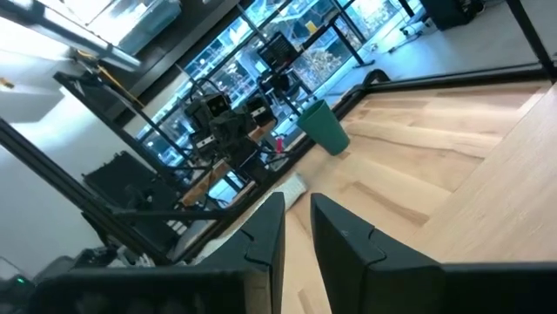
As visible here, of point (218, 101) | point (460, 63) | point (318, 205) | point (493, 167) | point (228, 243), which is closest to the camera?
point (228, 243)

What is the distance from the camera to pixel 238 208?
776 mm

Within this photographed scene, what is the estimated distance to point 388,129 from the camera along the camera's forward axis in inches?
21.22

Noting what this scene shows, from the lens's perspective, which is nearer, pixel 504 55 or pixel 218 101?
pixel 218 101

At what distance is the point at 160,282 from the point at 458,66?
2916 millimetres

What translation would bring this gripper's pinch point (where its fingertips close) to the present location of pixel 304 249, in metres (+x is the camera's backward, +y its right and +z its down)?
(-0.331, 0.031, 0.127)

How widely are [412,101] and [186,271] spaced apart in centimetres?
59.9

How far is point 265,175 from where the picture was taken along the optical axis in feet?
2.560

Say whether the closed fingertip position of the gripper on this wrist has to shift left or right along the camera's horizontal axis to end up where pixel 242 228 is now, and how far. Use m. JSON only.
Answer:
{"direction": "left", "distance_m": 0.020}

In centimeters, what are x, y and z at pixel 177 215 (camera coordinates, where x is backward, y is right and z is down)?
(-75.5, -26.5, 16.0)

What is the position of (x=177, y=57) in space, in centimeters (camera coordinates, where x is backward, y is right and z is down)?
(-430.8, -152.5, -149.9)

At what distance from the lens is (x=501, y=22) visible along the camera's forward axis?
7.949 ft

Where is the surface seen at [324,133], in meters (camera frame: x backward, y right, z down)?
(-0.601, 0.099, -0.046)

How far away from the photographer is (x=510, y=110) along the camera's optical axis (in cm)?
34.7

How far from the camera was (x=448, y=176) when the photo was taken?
1.112 feet

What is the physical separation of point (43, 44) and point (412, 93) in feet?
13.628

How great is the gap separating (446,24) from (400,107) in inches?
133.33

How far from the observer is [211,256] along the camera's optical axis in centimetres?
6.0

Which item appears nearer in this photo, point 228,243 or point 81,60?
point 228,243

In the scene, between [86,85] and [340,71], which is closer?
[86,85]

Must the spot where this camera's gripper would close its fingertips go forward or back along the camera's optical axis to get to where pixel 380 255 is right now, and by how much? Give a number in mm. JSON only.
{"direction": "back", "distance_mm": 47}

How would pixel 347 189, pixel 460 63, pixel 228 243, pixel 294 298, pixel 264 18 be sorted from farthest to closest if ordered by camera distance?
pixel 264 18
pixel 460 63
pixel 347 189
pixel 294 298
pixel 228 243

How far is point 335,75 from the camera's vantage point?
14.528 ft

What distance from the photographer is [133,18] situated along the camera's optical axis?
11.492 ft

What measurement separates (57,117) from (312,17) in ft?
13.355

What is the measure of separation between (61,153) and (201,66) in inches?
97.30

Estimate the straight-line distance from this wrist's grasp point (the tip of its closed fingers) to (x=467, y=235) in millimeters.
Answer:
180
